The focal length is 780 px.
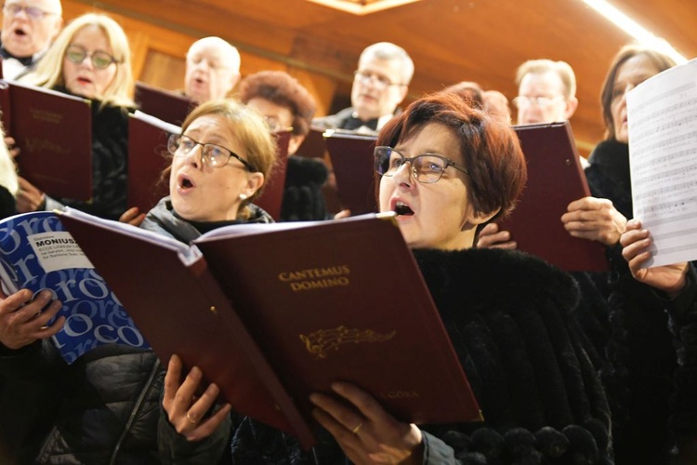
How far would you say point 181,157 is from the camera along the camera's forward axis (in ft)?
6.57

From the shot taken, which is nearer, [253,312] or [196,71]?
[253,312]

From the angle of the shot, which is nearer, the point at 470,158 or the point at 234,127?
the point at 470,158

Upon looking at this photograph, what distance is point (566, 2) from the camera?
13.4 ft

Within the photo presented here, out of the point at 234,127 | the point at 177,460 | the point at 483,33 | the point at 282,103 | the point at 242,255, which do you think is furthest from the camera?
the point at 483,33

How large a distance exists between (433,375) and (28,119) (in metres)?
1.70

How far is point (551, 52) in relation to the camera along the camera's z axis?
14.9ft

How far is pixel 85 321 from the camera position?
4.76ft

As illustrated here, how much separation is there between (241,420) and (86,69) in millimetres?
1637

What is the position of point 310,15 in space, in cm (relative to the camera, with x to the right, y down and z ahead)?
(-24, -137, 489)

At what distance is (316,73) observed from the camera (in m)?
5.37

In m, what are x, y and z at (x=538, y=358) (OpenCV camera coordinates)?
(0.35, 0.23, 1.41)

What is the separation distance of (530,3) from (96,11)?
2590mm

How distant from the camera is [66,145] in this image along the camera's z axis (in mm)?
2320

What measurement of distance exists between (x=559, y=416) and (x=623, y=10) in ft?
10.2

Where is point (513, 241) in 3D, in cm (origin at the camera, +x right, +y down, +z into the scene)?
(42, 2, 197)

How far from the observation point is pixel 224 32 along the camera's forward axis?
505cm

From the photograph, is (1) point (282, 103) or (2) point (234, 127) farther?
(1) point (282, 103)

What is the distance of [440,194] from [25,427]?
1.03 m

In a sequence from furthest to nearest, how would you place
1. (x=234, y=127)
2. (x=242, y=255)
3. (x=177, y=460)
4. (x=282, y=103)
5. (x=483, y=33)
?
(x=483, y=33)
(x=282, y=103)
(x=234, y=127)
(x=177, y=460)
(x=242, y=255)

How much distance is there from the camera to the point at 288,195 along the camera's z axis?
9.10ft

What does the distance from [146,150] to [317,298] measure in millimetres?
1422

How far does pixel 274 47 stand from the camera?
5.19 m
